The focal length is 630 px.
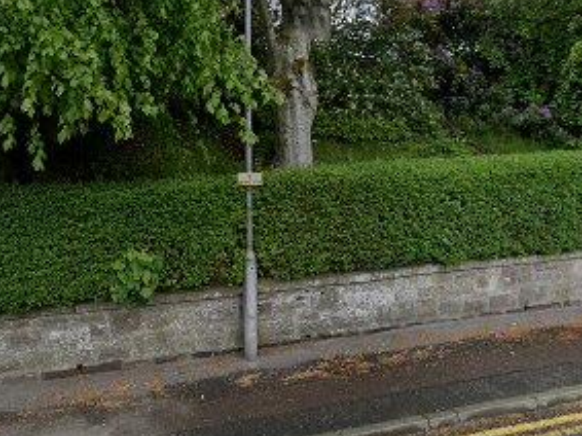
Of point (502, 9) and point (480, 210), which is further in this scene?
point (502, 9)

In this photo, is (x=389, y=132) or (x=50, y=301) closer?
(x=50, y=301)

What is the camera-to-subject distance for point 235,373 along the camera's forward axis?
6.03 metres

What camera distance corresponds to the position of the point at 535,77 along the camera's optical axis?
487 inches

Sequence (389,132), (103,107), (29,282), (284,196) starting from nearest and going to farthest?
(103,107)
(29,282)
(284,196)
(389,132)

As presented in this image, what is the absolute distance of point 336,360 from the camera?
6370 millimetres

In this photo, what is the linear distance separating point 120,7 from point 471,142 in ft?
26.0

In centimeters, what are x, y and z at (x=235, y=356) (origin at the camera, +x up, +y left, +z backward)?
(-138, 59, -642)

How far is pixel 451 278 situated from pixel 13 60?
209 inches

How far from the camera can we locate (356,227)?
6900 mm

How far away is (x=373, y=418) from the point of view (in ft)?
17.1

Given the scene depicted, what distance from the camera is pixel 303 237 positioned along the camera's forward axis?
264 inches

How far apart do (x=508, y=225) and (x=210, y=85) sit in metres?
4.22

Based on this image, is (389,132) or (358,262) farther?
(389,132)

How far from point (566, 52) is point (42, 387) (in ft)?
35.4

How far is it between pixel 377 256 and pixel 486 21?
307 inches

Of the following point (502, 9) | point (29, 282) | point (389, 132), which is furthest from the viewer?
point (502, 9)

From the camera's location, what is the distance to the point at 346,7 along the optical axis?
1186 cm

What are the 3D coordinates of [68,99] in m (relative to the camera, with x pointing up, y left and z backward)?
(0.83, 1.55, -4.16)

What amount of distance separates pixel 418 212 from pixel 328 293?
52.3 inches

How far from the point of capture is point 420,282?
7348mm

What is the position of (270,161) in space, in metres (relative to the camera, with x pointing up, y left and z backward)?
(0.81, 0.32, -8.87)

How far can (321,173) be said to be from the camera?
22.4ft
